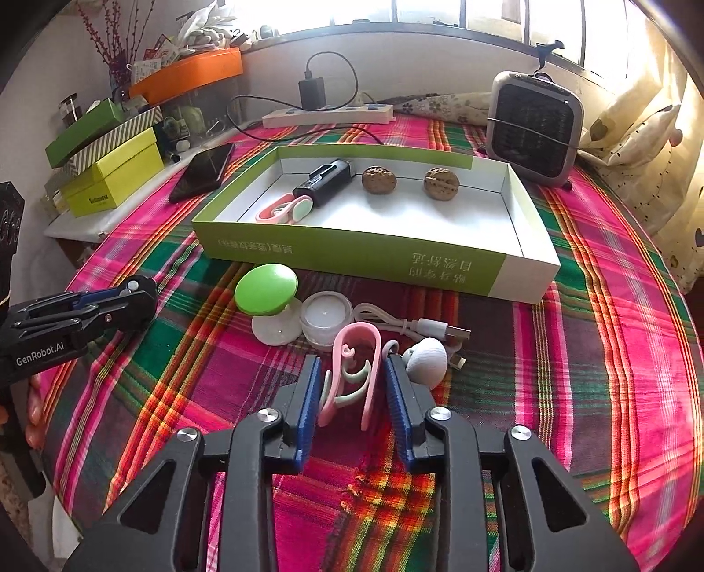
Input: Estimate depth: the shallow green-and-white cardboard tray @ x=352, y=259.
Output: 155 millimeters
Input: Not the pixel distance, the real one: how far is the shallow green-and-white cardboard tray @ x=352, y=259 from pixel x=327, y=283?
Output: 24 millimeters
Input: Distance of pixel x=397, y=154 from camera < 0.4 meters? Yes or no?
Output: yes
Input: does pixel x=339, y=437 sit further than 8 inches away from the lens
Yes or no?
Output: no
